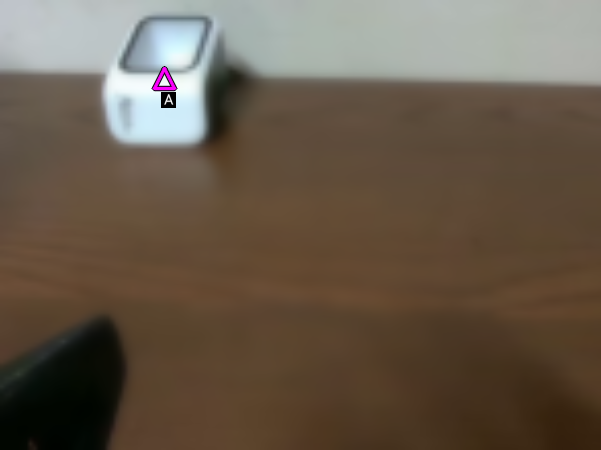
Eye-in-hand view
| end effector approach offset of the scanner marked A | 37.7 cm. |
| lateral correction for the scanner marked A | 19.0 cm to the left. |
